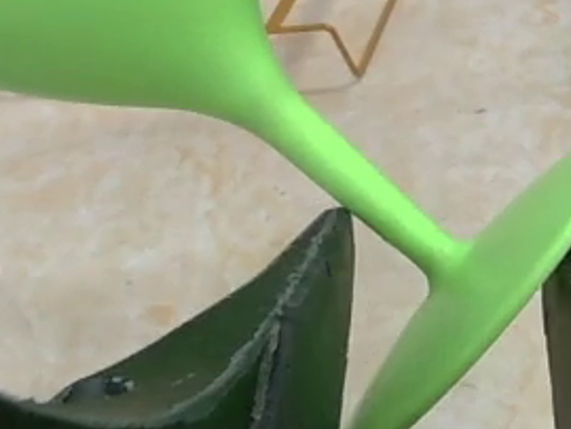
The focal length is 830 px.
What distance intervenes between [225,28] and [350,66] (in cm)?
48.1

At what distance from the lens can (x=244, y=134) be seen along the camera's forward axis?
0.605 m

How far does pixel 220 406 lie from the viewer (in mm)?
71

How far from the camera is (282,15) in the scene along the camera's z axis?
67.3 centimetres

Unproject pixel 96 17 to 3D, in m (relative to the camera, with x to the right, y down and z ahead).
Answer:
(-0.027, -0.029, 0.127)

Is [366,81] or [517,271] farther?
[366,81]

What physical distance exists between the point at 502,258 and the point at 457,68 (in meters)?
0.469

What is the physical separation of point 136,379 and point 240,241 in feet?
1.485

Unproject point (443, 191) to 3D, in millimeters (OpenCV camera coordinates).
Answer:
(96, -14, 500)

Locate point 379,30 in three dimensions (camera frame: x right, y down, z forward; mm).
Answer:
(72, -143, 632)

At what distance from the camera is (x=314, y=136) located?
13.9 cm

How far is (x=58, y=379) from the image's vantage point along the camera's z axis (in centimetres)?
51.3

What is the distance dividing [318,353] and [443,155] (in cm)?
42.2

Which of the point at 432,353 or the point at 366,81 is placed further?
the point at 366,81

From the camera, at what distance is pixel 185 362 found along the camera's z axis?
0.087 meters

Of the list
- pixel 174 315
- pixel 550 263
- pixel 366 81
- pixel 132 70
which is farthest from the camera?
pixel 366 81

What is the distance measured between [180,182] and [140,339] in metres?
0.126

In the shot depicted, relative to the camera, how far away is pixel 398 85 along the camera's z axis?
0.582 m

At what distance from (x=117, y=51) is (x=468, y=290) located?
0.065 m

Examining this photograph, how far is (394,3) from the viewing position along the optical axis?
65.1 cm

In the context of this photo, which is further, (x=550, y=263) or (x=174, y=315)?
(x=174, y=315)

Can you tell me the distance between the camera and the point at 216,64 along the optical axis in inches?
5.33

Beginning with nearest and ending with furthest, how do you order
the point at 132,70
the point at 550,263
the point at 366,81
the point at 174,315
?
the point at 550,263 < the point at 132,70 < the point at 174,315 < the point at 366,81
